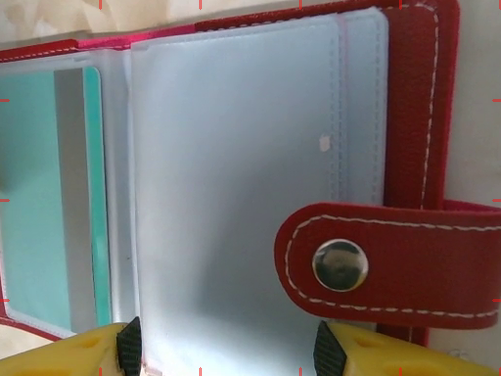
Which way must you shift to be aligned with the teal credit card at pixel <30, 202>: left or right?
left

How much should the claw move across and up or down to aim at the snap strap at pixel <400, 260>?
right: 0.033 meters and up: 0.029 meters

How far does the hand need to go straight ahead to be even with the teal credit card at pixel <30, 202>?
0.049 meters

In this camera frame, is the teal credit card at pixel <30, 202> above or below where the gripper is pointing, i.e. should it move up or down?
up

